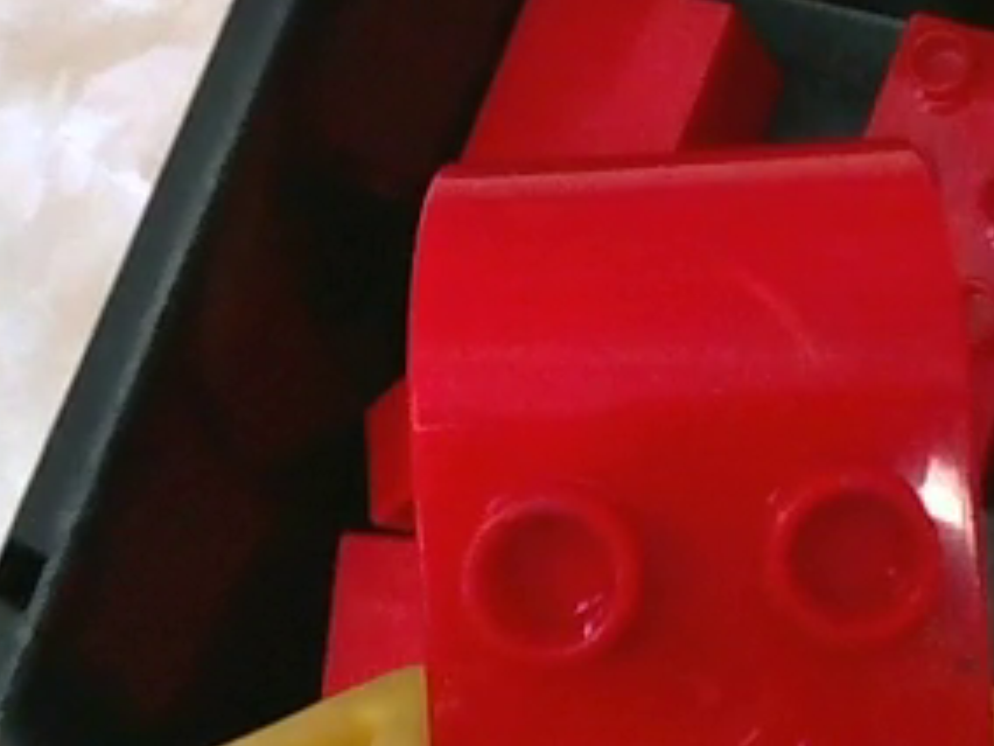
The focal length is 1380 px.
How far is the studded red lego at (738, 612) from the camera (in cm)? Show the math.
True size ≈ 3.0 cm
Opposite edges: (429, 628), (981, 600)
Size in pixels = √((981 − 429)² + (628 − 600)²) = 553 px
Depth = focal length × true size ÷ size in pixels = 1380 × 3.0 ÷ 553 = 7.5 cm
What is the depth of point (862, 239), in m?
0.080
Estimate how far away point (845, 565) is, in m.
0.075
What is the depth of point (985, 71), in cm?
19.1
